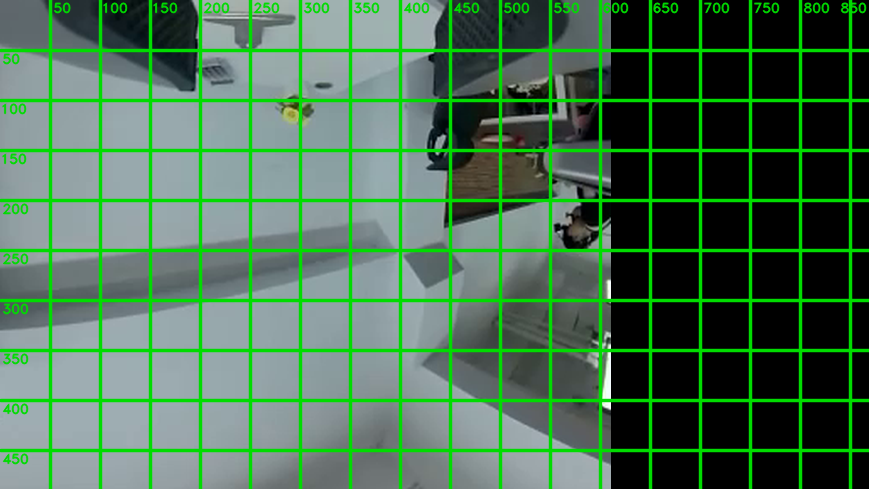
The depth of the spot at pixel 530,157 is 285 cm.
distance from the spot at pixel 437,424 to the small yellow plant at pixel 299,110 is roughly 184 cm
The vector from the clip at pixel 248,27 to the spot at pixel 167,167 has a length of 56 cm.
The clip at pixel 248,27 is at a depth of 39 cm.
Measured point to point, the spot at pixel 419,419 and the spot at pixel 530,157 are 380 cm apart.
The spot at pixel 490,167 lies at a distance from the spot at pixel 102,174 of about 290 cm.
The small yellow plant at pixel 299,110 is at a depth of 72 cm.
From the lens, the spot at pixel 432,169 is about 79 cm away.
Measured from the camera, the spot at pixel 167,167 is 79 cm away.
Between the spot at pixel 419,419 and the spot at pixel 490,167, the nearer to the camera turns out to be the spot at pixel 419,419.
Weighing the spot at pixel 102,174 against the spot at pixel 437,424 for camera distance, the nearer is the spot at pixel 102,174.
